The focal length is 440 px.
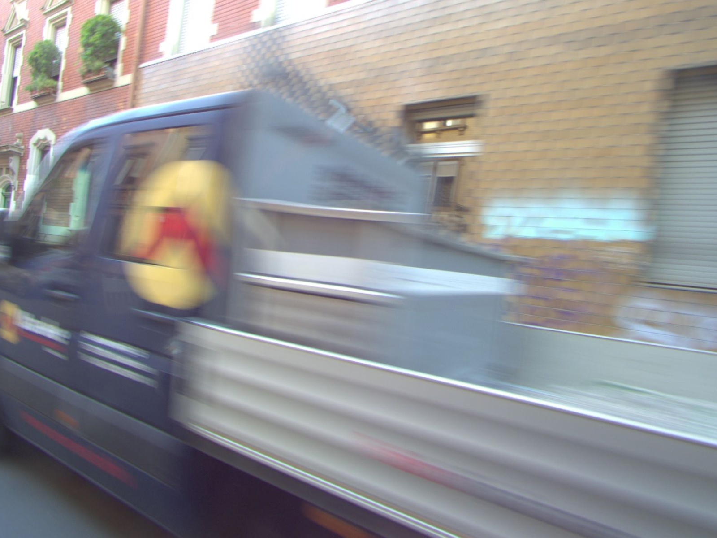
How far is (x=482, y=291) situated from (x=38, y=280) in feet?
8.20

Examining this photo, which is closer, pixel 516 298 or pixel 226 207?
pixel 226 207

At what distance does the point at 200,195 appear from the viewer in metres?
1.90

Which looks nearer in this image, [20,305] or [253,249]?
[253,249]

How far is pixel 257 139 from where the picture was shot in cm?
179

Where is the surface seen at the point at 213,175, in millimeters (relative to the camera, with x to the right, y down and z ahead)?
(-627, -385, 1916)

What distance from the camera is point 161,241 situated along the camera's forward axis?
2.03 m

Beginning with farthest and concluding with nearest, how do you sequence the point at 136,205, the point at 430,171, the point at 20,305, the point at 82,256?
the point at 430,171, the point at 20,305, the point at 82,256, the point at 136,205

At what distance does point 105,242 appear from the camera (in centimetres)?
224

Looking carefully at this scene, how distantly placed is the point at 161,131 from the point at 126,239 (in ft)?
1.73

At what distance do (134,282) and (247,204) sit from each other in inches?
27.9

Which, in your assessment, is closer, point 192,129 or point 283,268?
point 283,268

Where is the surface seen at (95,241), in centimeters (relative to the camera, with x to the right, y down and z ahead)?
(-135, -13, 227)

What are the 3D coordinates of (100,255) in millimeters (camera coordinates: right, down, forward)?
(-1311, -66, 2249)

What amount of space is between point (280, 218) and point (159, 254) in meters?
0.67

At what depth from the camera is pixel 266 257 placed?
1715 mm

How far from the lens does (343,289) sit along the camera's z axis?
1.53 meters

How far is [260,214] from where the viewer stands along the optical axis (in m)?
1.58

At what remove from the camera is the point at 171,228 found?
2006mm

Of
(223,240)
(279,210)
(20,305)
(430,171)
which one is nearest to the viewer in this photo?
(279,210)

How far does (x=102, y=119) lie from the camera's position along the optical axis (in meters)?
2.45

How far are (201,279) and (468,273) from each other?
4.01 ft

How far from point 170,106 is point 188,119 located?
9.2 inches
